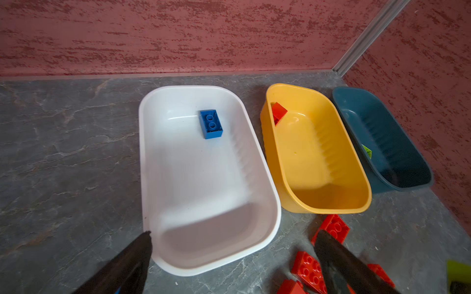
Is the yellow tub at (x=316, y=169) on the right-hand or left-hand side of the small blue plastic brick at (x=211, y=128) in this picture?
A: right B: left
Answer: A
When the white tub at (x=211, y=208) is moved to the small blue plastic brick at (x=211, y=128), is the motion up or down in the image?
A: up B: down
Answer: A
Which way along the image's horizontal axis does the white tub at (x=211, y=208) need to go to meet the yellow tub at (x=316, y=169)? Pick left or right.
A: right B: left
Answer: A
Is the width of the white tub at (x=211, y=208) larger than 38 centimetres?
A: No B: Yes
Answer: A
